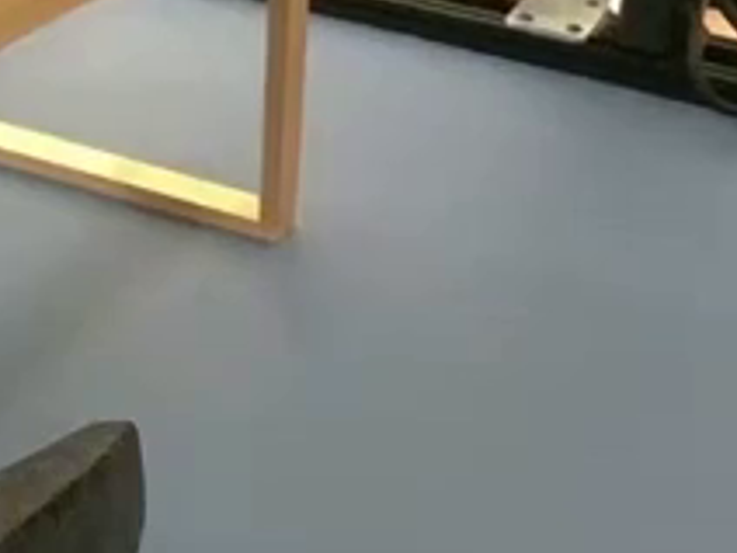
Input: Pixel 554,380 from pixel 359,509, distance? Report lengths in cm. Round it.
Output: 10 cm
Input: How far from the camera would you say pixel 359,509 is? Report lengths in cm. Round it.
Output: 36 cm
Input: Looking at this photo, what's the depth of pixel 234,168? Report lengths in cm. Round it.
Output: 54 cm
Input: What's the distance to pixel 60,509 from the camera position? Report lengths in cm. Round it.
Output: 9 cm
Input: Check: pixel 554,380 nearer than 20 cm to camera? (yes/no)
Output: no
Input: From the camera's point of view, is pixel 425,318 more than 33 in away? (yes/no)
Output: no
